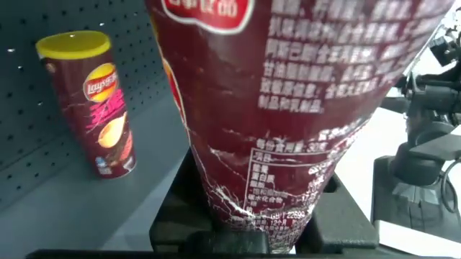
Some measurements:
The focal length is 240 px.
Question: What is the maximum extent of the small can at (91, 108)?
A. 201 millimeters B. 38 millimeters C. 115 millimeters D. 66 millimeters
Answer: A

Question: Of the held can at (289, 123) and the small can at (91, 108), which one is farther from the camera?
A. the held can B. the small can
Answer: B

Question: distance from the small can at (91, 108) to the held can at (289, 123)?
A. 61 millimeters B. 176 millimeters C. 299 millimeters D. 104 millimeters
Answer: C

